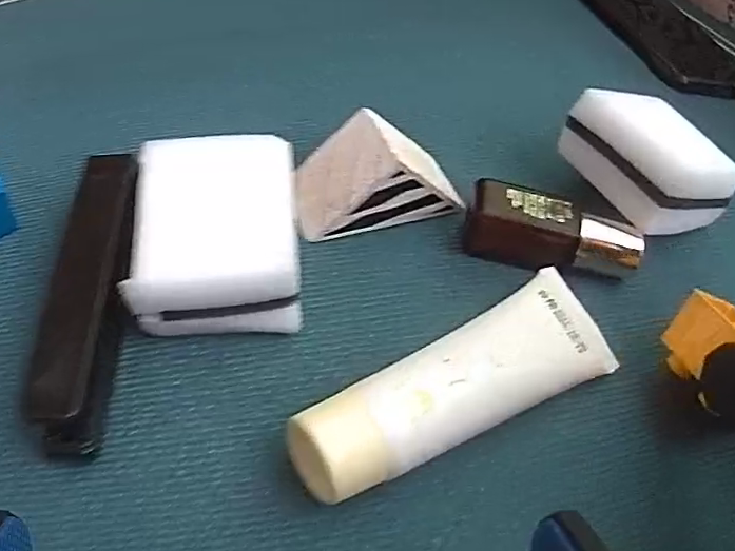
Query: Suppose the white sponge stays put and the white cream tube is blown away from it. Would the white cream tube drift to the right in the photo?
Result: Yes.
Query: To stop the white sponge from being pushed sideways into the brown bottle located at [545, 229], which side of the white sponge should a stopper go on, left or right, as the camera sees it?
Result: Right.
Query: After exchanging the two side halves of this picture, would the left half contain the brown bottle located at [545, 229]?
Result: Yes.
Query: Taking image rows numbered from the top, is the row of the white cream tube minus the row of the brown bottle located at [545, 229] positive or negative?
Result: Positive.
